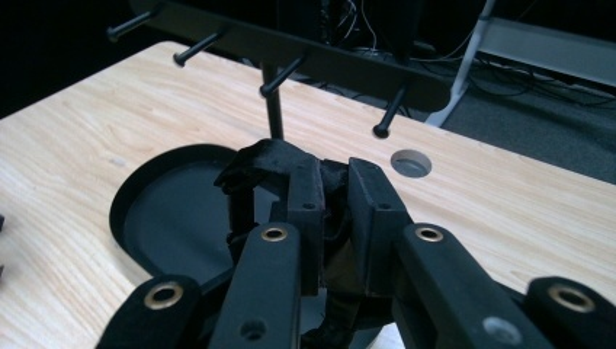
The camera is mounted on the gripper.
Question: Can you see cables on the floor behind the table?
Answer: Yes, there are cables on the floor behind the table.

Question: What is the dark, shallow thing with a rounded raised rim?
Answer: A black tray

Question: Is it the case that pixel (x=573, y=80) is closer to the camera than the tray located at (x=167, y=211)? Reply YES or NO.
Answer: NO

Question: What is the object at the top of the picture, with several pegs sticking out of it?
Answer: A black rack bar

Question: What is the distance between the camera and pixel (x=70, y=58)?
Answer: about 0.911 m

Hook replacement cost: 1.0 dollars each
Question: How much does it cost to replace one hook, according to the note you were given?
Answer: Replacing one hook costs 1.0 dollars.

